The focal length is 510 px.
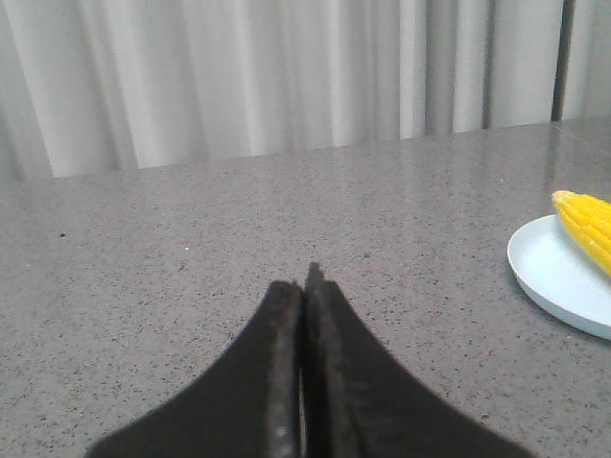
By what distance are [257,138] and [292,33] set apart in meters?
0.162

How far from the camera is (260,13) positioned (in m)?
0.708

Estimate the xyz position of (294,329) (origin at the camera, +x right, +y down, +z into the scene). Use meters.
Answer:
(-0.002, 0.019, 0.097)

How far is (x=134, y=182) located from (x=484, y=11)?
56.8 cm

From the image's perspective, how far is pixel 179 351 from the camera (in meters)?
0.397

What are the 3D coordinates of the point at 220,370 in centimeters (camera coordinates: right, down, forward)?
(-1.3, 2.2, 8.1)

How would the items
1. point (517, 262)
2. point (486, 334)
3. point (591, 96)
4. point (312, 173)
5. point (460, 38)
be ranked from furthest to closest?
1. point (591, 96)
2. point (460, 38)
3. point (312, 173)
4. point (517, 262)
5. point (486, 334)

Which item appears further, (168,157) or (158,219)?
(168,157)

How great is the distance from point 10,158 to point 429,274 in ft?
2.192

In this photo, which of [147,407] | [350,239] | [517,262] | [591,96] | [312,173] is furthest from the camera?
[591,96]

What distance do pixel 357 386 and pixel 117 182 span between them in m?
0.730

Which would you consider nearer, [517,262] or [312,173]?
[517,262]

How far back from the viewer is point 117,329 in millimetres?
429

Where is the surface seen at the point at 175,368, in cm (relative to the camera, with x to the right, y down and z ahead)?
(-9.4, 10.1, 38.1)

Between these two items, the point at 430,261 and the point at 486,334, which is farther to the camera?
the point at 430,261

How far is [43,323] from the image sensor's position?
1.462 feet

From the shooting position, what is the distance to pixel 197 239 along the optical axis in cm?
55.7

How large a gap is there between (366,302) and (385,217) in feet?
0.521

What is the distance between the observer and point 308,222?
569mm

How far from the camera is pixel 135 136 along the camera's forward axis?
2.533 feet

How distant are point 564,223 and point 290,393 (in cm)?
45.2

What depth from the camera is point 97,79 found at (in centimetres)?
74.4

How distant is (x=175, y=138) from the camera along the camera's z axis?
78.1cm
